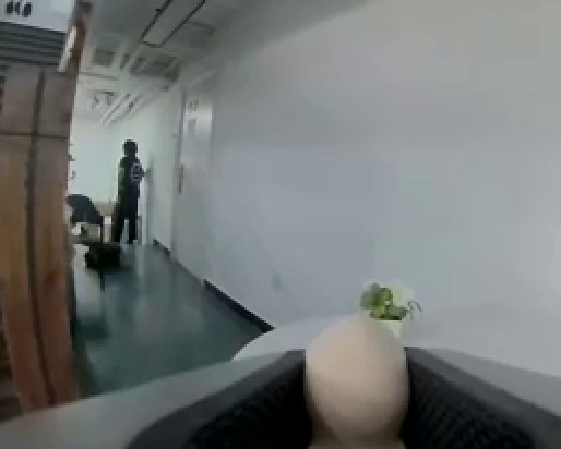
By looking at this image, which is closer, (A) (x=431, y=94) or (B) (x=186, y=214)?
(A) (x=431, y=94)

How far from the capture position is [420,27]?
1.20m

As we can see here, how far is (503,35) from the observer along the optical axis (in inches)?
35.69

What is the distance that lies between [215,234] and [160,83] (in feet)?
8.13

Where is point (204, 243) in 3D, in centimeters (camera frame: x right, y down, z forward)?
(-70.7, 17.4, 311.2)

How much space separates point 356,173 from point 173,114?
3127 mm

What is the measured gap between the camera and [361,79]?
150.4 cm

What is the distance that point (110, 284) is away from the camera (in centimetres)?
303.2

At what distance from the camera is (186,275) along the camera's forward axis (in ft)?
11.30

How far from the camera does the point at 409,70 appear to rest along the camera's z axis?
1267 millimetres

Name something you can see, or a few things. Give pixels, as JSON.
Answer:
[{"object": "egg", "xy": [356, 382]}]

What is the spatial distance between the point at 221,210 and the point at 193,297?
788mm

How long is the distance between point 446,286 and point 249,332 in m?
1.48

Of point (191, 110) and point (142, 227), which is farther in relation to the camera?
point (142, 227)

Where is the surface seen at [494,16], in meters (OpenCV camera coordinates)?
(0.776, -0.793, 0.920)

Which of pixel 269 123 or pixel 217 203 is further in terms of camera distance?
pixel 217 203

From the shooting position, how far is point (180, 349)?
2.01 meters

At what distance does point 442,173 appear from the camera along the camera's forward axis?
3.844 feet
